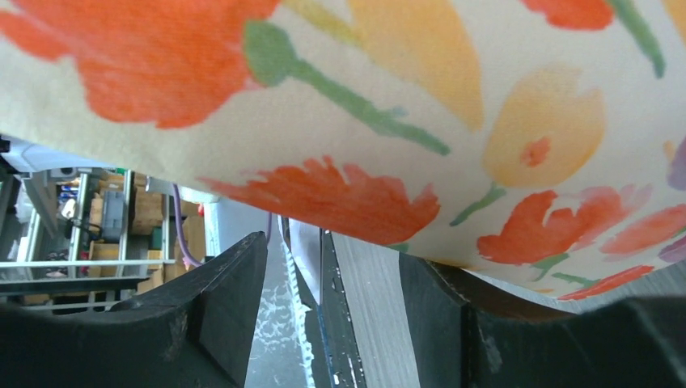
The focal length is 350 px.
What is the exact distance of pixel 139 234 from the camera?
3662 mm

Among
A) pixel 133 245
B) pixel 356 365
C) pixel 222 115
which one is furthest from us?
pixel 133 245

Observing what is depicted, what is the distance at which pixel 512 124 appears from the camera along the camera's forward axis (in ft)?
0.227

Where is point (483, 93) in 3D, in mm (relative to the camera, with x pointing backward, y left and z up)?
(-65, -27, 20)

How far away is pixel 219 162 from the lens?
2.77 inches

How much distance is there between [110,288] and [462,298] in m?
4.132

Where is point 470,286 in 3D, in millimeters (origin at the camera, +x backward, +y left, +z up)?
(-87, -33, -22)

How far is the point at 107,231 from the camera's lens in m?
3.375

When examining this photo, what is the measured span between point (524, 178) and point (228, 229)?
2.631ft

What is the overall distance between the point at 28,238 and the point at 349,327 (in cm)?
390.9

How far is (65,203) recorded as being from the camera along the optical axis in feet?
11.011

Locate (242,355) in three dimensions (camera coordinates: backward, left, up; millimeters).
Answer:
(-108, 30, -49)

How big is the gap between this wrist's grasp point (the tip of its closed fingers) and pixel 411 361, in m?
0.228

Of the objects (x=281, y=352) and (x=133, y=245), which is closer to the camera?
(x=281, y=352)

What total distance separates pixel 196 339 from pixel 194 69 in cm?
5.4

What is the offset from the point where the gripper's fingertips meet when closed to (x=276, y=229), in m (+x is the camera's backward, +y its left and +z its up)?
(-0.433, 0.101, -0.034)

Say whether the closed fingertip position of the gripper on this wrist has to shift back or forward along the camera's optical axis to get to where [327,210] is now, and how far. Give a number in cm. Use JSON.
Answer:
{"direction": "back", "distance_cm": 6.8}

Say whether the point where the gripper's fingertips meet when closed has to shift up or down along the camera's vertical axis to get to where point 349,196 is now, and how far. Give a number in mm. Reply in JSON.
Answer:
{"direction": "up", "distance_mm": 18}

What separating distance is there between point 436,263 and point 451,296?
24 millimetres

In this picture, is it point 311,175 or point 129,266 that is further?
point 129,266

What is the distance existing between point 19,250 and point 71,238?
38.2 cm

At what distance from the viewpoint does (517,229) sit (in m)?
0.091

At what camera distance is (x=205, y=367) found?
0.078m

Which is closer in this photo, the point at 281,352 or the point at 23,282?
the point at 281,352

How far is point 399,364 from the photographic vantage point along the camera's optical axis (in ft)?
1.096

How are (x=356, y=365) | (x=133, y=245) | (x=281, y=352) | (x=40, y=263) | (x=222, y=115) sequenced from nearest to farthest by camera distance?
(x=222, y=115) < (x=356, y=365) < (x=281, y=352) < (x=40, y=263) < (x=133, y=245)

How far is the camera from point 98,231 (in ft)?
10.964
